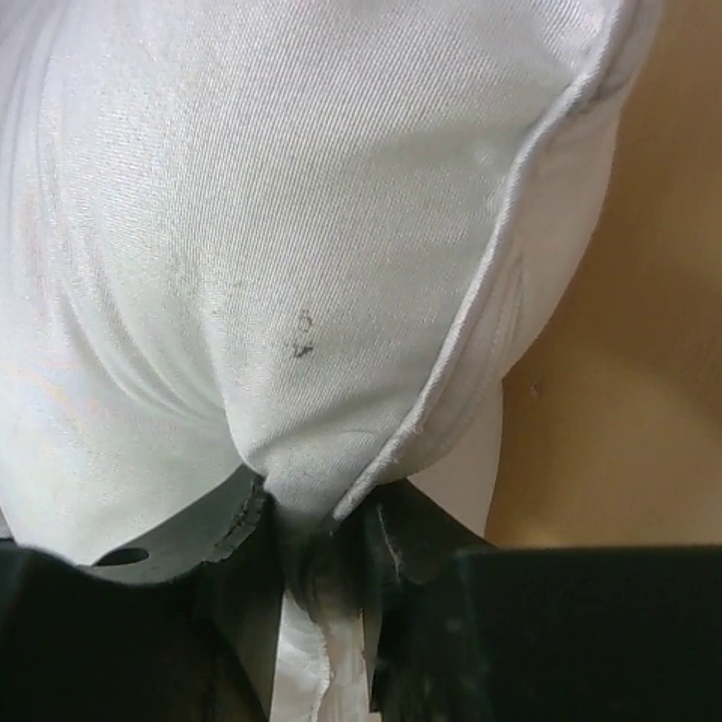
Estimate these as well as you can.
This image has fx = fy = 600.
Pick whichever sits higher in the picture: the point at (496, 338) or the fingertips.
the point at (496, 338)
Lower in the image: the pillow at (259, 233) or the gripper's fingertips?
the gripper's fingertips
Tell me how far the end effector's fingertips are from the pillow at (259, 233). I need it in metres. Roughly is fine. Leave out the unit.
0.06
